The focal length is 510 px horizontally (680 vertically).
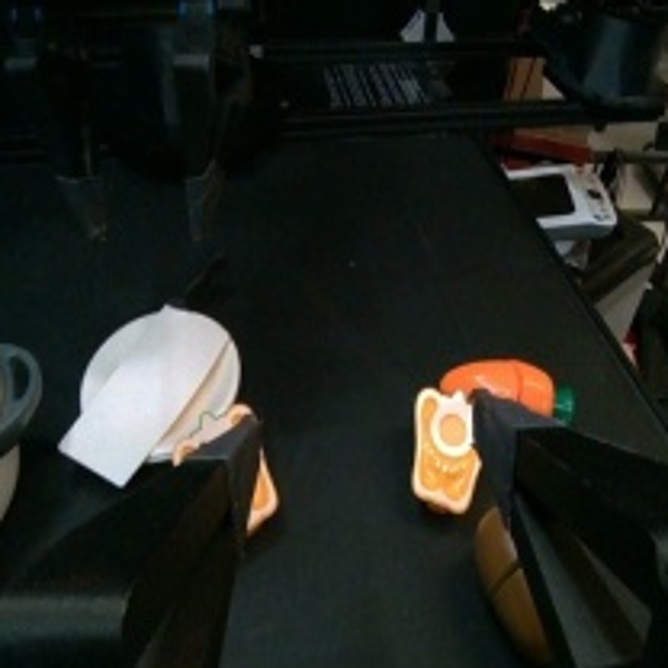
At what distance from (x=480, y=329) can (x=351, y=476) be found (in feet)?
0.467

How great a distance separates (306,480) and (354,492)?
2.9 centimetres

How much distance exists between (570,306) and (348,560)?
0.802 feet

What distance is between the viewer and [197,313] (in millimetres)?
375

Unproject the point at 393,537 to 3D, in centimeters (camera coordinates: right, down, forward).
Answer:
(3.3, 8.5, 27.8)

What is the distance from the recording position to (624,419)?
33.0cm

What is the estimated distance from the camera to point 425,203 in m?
0.470

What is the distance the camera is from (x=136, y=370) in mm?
331

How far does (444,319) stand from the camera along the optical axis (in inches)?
15.00

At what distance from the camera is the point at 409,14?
702mm

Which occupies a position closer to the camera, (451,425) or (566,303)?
(451,425)

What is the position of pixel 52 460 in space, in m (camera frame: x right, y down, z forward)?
(-0.165, 0.056, 0.300)

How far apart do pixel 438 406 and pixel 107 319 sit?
24.1 centimetres

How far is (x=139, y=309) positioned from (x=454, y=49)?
48.0cm

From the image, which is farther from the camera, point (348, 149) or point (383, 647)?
point (348, 149)

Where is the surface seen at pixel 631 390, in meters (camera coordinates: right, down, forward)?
(0.211, 0.030, 0.346)

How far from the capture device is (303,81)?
0.609 m

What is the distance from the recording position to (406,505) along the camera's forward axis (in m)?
0.289

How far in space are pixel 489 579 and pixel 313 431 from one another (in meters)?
0.126

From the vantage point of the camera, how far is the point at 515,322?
0.381m

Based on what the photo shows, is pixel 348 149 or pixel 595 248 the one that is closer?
pixel 348 149

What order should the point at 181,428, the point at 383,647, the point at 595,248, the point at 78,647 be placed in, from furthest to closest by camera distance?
the point at 595,248, the point at 181,428, the point at 383,647, the point at 78,647

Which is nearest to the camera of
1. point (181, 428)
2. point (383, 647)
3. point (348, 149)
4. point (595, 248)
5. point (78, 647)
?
point (78, 647)
